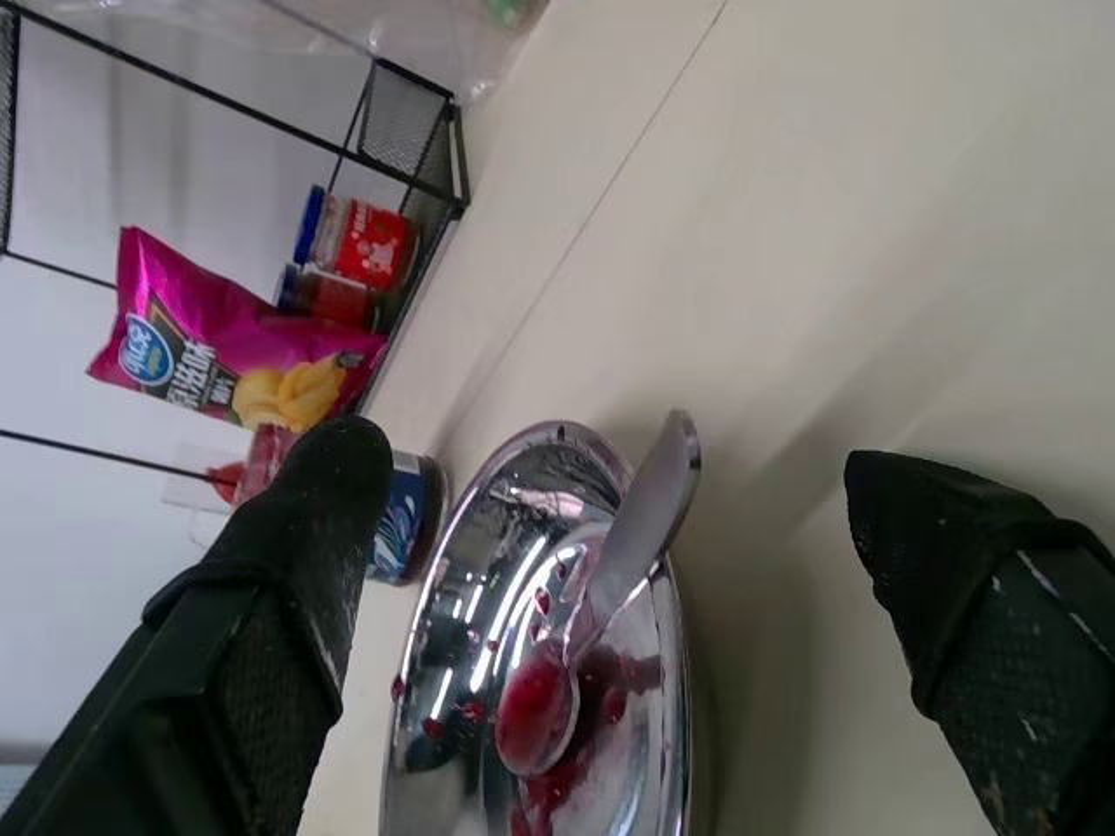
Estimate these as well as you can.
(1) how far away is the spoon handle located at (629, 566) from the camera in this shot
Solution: 4.7 inches
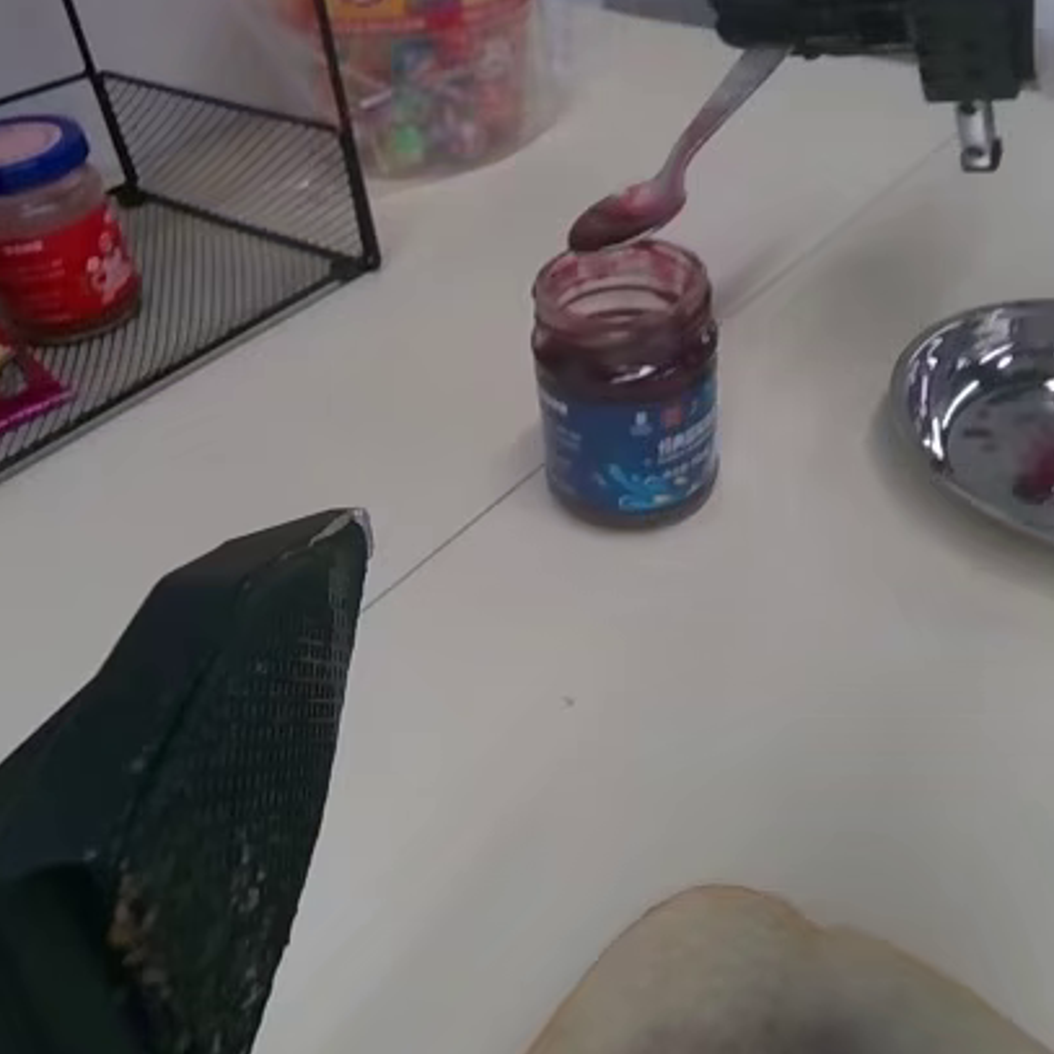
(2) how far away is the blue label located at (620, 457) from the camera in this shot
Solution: 12.1 inches
